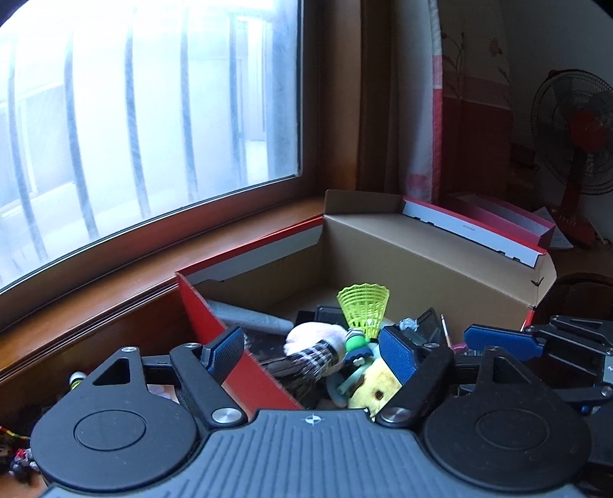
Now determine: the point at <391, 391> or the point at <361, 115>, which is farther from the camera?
The point at <361, 115>

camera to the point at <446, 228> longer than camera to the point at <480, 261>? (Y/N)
Y

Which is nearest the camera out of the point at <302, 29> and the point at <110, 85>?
The point at <110, 85>

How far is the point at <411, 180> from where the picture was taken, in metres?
0.585 m

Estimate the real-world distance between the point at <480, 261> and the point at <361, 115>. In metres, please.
0.344 m

